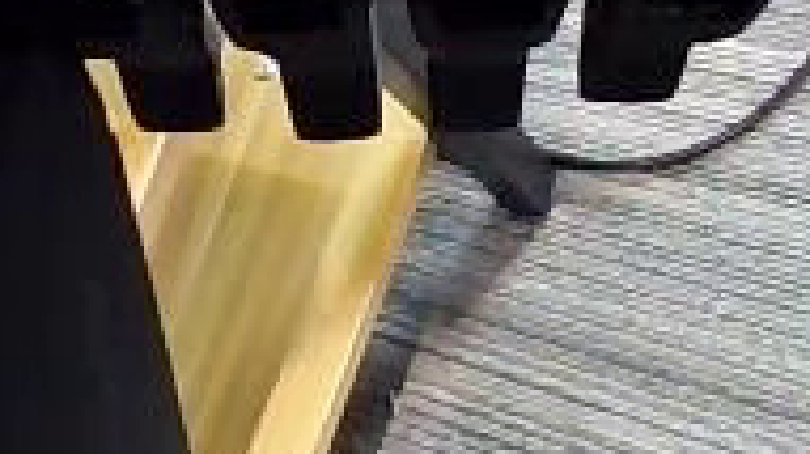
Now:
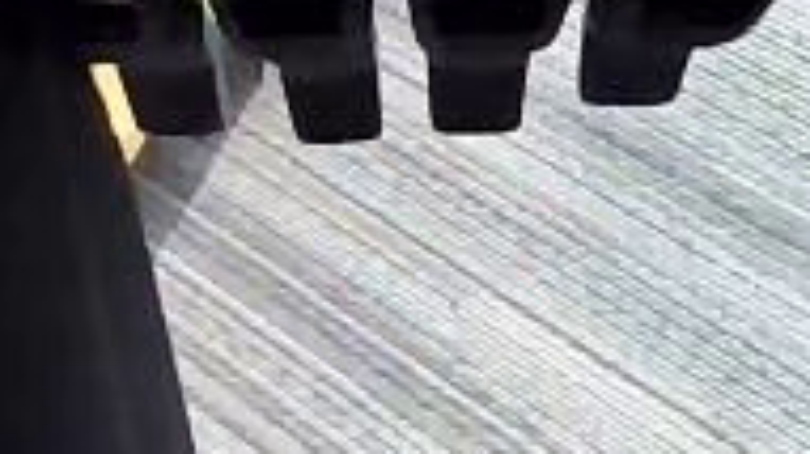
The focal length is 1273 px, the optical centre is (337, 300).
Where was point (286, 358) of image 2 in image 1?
out of view
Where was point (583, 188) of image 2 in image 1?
out of view
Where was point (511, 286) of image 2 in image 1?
out of view
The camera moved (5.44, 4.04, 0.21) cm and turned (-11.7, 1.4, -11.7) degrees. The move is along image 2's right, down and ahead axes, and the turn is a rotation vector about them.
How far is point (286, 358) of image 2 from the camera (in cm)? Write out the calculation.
In image 1: out of view, so can't triangulate
Depth by eye ~ 60.5 cm
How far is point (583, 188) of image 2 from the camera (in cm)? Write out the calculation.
In image 1: out of view, so can't triangulate
Depth by eye ~ 56.2 cm
